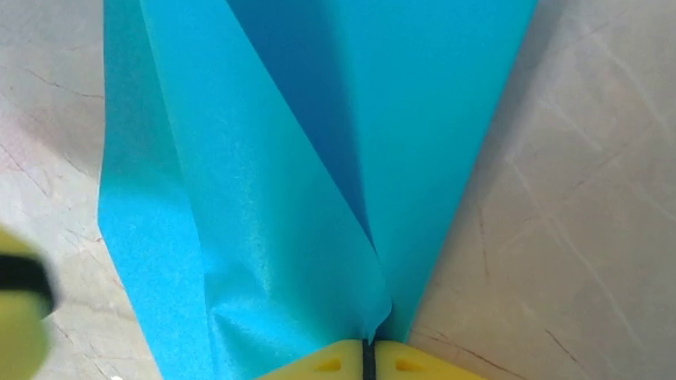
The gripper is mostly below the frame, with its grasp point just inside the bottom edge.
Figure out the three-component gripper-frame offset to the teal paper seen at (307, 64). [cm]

left 1.1, up 5.8, forward 0.9

